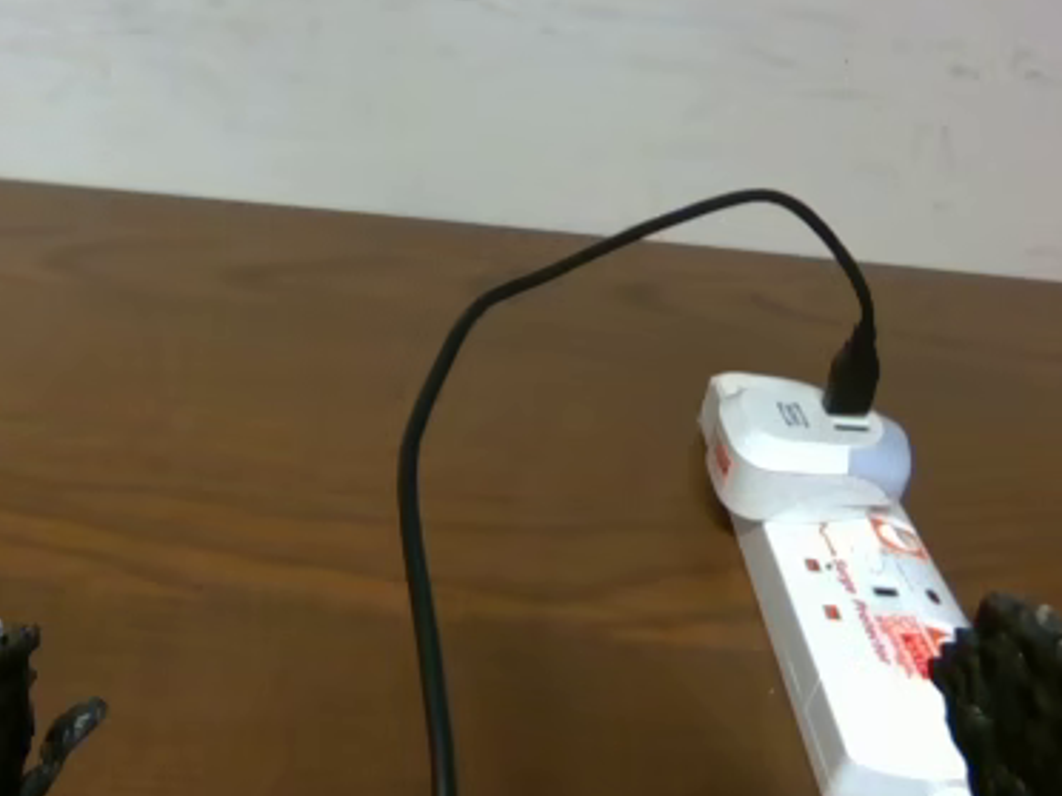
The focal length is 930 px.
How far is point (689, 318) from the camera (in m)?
0.525
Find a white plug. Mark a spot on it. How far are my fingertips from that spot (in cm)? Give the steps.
Where the fingertips would meet: pixel (466, 700), depth ≈ 9.5 cm
White plug: pixel (809, 466), depth ≈ 33.8 cm
Forward = object depth − fingertip depth = 33.8 − 9.5 = 24.3 cm
Right of the fingertips ≈ 12.5 cm
Down from the fingertips ≈ 0.4 cm
Straight-line distance = √(forward² + right² + down²) = √(24.3² + 12.5² + 0.4²) = 27.3 cm
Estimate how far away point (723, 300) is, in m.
0.551
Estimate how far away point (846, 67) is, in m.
0.566
